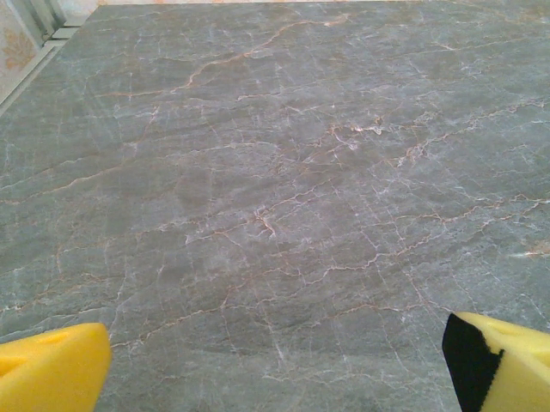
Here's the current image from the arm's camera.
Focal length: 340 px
For this image, determine the depth of pixel <526, 113>. Report lengths in centimetres. Format: JSON
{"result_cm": 24.4}
camera distance: pixel <59, 185> less than pixel <64, 397>? Format: JSON
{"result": false}
Is the separation between pixel <314, 347> and the camera under 20 cm? Format: JSON
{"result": true}
Find the depth of pixel <319, 180>. Report lengths in centimetres. Format: JSON
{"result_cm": 21.4}
depth from camera for pixel <539, 106>
Report lengths in centimetres. Format: JSON
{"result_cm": 24.8}
Measure how far pixel <319, 180> and pixel <526, 113> are from each other. Report lengths in centimetres. Format: JSON
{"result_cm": 16.7}
How far into the scene is pixel <221, 286>, counting from the camera? Report lengths in centimetres. Format: JSON
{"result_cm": 17.4}
